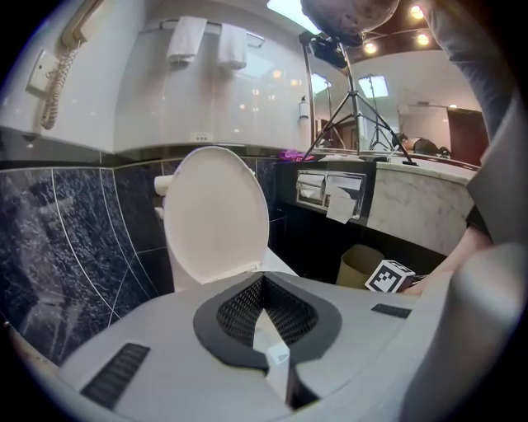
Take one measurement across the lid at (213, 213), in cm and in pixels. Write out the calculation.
Actual span ≈ 34.9 cm
Opposite edges: (164, 225), (266, 202)
Span in pixels = sqrt((266 - 164)^2 + (225 - 202)^2) = 105 px
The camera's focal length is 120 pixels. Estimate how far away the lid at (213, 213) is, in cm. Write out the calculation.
Depth = focal length * actual span / span in pixels = 120 * 34.9 / 105 = 39.9 cm
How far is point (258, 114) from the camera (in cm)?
59.2
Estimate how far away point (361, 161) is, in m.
0.34
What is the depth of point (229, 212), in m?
0.42
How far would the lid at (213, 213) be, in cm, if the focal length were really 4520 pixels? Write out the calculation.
Depth = focal length * actual span / span in pixels = 4520 * 34.9 / 105 = 1502.4 cm
